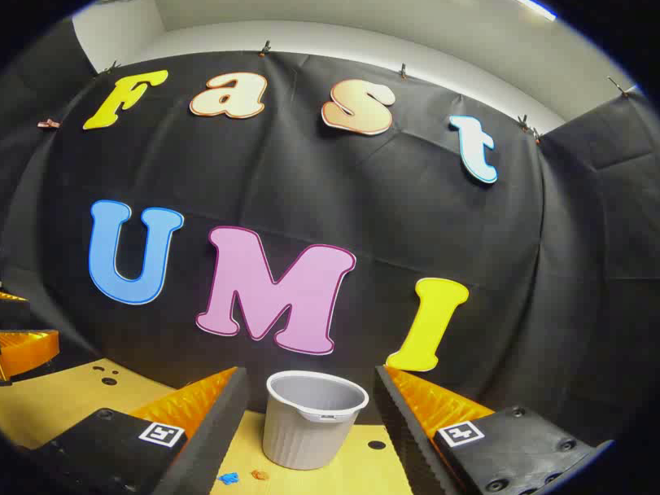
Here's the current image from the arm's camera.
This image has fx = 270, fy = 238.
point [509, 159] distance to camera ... 74.4 cm
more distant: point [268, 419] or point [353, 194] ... point [353, 194]
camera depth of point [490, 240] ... 71.3 cm
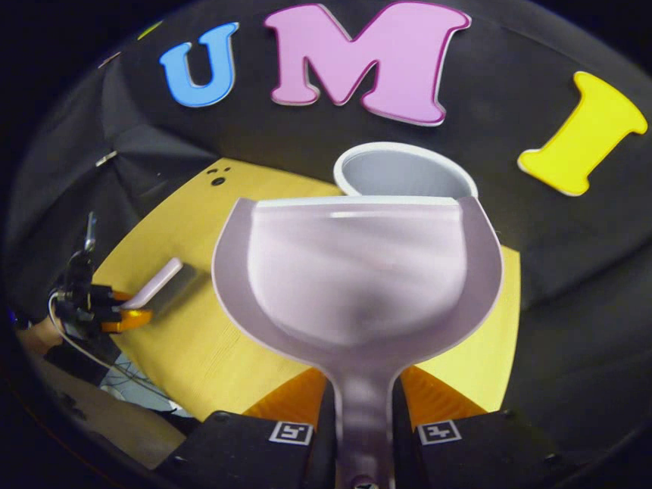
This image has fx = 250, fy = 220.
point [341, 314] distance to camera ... 16.4 cm
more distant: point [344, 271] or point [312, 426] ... point [344, 271]
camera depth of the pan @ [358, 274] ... 17.6 cm
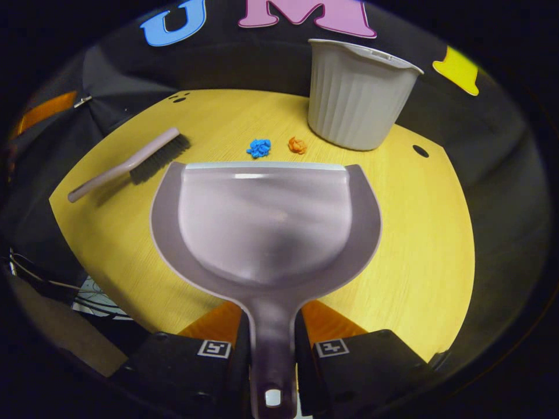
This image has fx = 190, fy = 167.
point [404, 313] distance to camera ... 17.5 cm
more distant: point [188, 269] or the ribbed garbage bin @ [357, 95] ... the ribbed garbage bin @ [357, 95]
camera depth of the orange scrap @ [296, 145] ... 33.8 cm
